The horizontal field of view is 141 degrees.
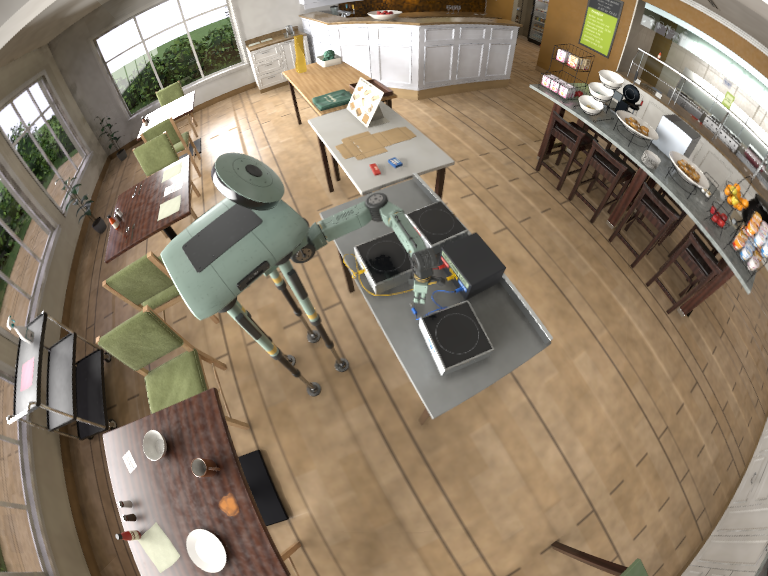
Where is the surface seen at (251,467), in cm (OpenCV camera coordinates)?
(-84.9, 115.0, 164.2)

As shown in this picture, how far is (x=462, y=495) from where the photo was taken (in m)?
1.55

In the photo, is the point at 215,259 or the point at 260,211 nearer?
the point at 215,259

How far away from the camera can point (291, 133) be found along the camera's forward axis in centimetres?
358.5

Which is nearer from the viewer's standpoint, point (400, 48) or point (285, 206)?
point (285, 206)

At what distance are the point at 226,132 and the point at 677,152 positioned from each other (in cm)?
548.8

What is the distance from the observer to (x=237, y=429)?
1.80 meters

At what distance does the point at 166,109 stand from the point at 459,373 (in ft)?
15.61

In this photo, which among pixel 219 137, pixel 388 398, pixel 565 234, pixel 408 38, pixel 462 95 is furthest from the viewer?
pixel 462 95

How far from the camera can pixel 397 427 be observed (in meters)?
1.80

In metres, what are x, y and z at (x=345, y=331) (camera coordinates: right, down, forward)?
(-0.270, 0.305, 2.157)

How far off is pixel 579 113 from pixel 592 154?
43.6 cm

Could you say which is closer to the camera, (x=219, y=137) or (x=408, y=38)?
(x=408, y=38)

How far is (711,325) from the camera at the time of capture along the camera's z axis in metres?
1.94

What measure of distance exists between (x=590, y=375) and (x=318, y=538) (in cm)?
214.8

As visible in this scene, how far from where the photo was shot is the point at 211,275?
81.8cm

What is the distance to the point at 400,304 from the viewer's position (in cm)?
134.7

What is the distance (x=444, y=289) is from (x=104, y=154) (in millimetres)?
6628

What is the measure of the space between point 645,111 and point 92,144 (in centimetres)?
964.4

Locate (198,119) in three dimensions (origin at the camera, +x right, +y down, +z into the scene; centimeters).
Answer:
(-327.7, -297.7, 426.1)

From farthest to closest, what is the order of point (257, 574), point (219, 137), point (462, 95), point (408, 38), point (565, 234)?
point (462, 95) > point (219, 137) > point (408, 38) > point (565, 234) > point (257, 574)

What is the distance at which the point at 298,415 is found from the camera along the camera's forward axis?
1.86 m

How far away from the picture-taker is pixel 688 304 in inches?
75.36
